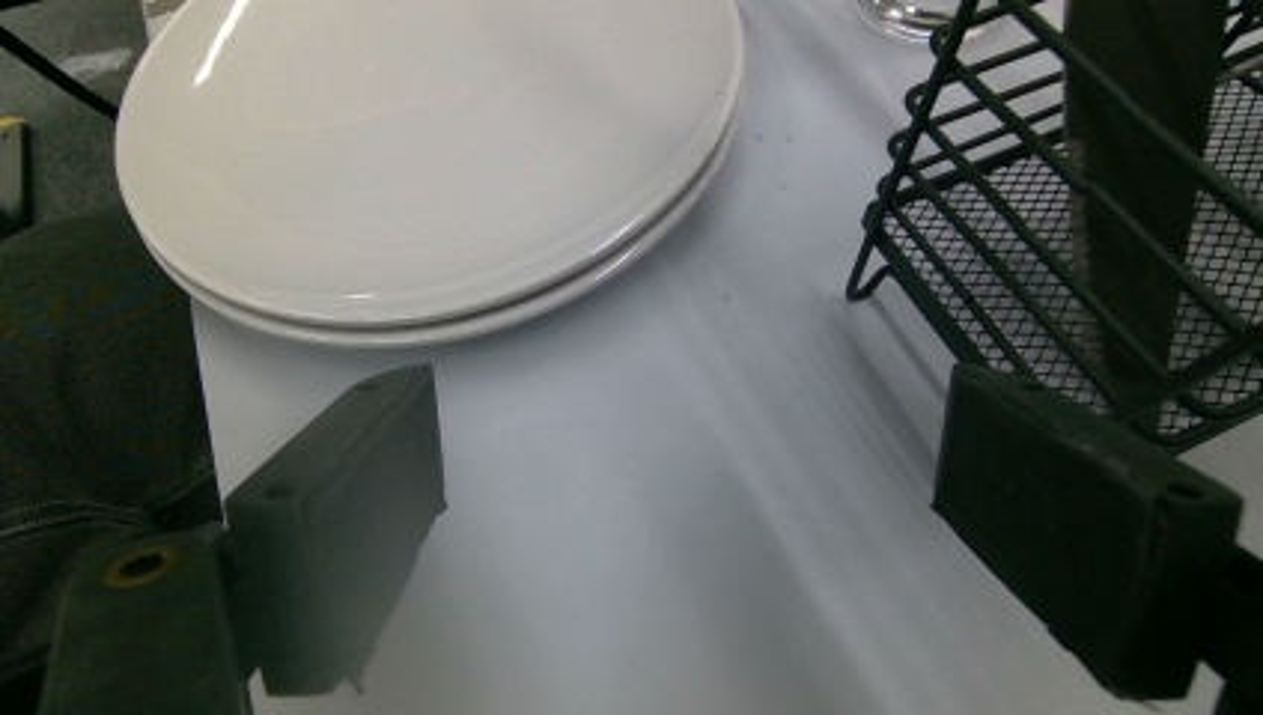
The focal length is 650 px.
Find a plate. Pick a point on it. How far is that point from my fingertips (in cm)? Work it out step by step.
Where the fingertips would meet: pixel (681, 393), depth ~ 11.2 cm
Plate: pixel (397, 156), depth ~ 21.3 cm
Ahead = object depth - fingertip depth = 21.3 - 11.2 = 10.1 cm
Right of the fingertips ~ -8.6 cm
Down from the fingertips ~ -7.3 cm
Total distance = sqrt(ahead**2 + right**2 + down**2) = sqrt(10.1**2 + (-8.6)**2 + (-7.3)**2) = 15.1 cm
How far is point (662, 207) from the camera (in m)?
0.172
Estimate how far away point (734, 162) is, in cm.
21.0
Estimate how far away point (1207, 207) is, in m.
0.187
